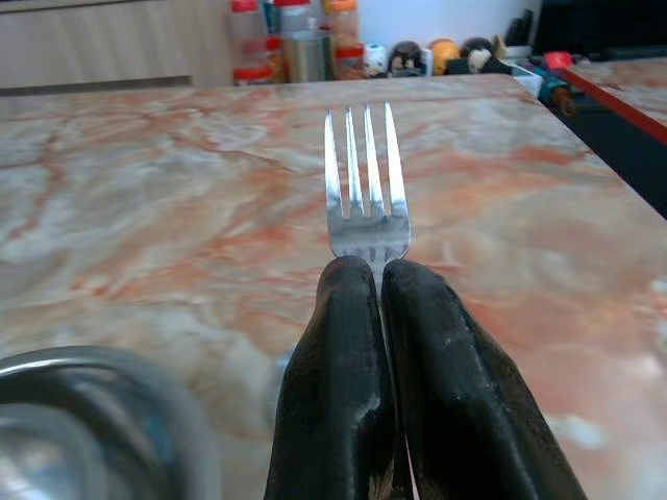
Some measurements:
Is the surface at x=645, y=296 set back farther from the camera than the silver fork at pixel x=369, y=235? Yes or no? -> yes
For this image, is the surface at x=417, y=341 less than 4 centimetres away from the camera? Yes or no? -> no
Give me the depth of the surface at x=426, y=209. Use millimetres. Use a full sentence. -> The distance between the lens and the surface at x=426, y=209 is 320 millimetres.
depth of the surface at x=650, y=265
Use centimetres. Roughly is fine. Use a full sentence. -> The range from the camera to the surface at x=650, y=265 is 25 centimetres.
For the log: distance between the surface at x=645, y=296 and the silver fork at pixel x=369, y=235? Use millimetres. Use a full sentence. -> As the crow flies, the surface at x=645, y=296 to the silver fork at pixel x=369, y=235 is 196 millimetres.
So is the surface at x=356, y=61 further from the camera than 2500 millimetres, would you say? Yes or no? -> no
